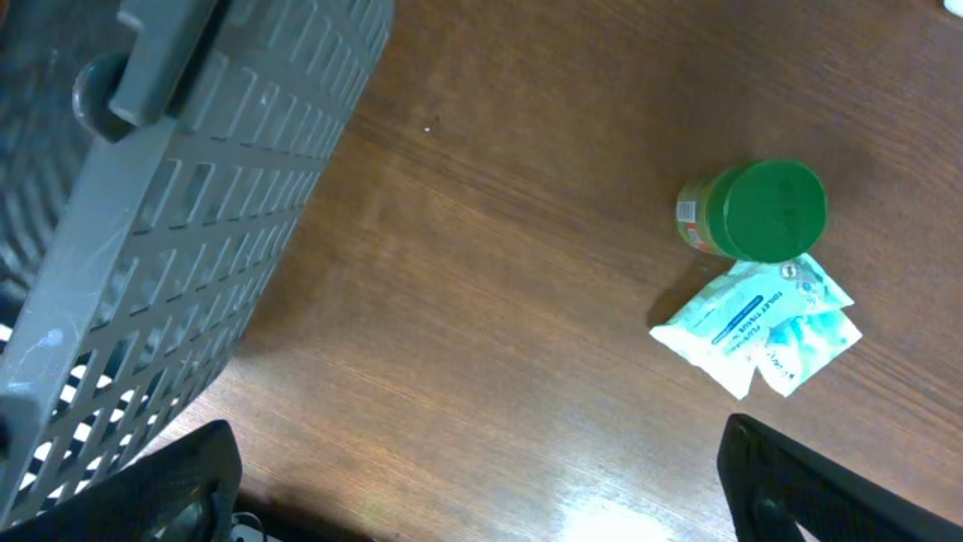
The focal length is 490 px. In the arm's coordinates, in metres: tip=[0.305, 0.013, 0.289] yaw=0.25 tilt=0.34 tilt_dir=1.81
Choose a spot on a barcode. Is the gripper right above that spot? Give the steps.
Barcode: at (686, 205)
Where the gripper would land: (481, 272)
Error right in the picture: about 0.152 m
Error up in the picture: about 0.054 m
Picture right, in the arm's axes = (cos(yaw), sin(yaw)) = (cos(0.25), sin(0.25)) = (0.969, 0.247)
Picture up, in the arm's axes = (-sin(yaw), cos(yaw)) = (-0.247, 0.969)
Move = error right * picture right + error up * picture up = 0.152 * (0.969, 0.247) + 0.054 * (-0.247, 0.969) = (0.134, 0.090) m
New position = tip + move = (0.305, 0.013) + (0.134, 0.090) = (0.439, 0.103) m
Length of the move = sqrt(0.134^2 + 0.090^2) = 0.161 m
Lined up (within 0.02 m)? 0.161 >= 0.02, so no
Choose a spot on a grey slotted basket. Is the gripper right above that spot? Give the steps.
Grey slotted basket: at (191, 190)
Where the gripper would land: (481, 272)
Error right in the picture: about -0.108 m
Error up in the picture: about 0.053 m
Picture right, in the arm's axes = (cos(yaw), sin(yaw)) = (cos(0.25), sin(0.25)) = (0.969, 0.247)
Picture up, in the arm's axes = (-sin(yaw), cos(yaw)) = (-0.247, 0.969)
Move = error right * picture right + error up * picture up = -0.108 * (0.969, 0.247) + 0.053 * (-0.247, 0.969) = (-0.118, 0.025) m
New position = tip + move = (0.305, 0.013) + (-0.118, 0.025) = (0.187, 0.038) m
Length of the move = sqrt((-0.118)^2 + 0.025^2) = 0.121 m
Lined up (within 0.02 m)? 0.121 >= 0.02, so no
